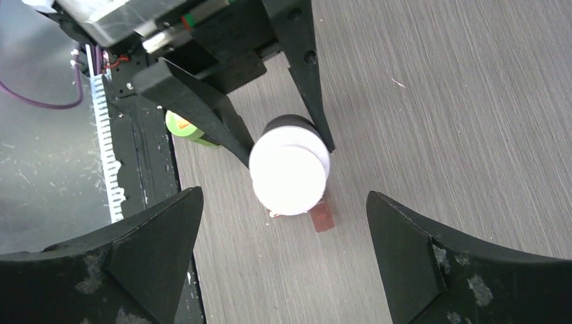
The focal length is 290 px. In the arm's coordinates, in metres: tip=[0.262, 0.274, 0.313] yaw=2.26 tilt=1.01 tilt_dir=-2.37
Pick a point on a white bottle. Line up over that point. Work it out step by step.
White bottle: pixel (289, 163)
Where the gripper would land: (283, 196)
Gap right in the picture ~ 0.003 m
Gap up in the picture ~ 0.017 m
Picture right, in the arm's axes = (cos(yaw), sin(yaw)) = (cos(2.26), sin(2.26)) = (-0.636, 0.772)
Picture up, in the arm's axes = (-sin(yaw), cos(yaw)) = (-0.772, -0.636)
Move = gap right * picture right + gap up * picture up = 0.003 * (-0.636, 0.772) + 0.017 * (-0.772, -0.636) = (-0.015, -0.008) m
Goal = tip + move = (0.262, 0.274) + (-0.015, -0.008) = (0.247, 0.266) m
Distance to move = sqrt((-0.015)**2 + (-0.008)**2) = 0.017 m
Lined up before moving (within 0.02 m)? 0.017 < 0.02, so yes
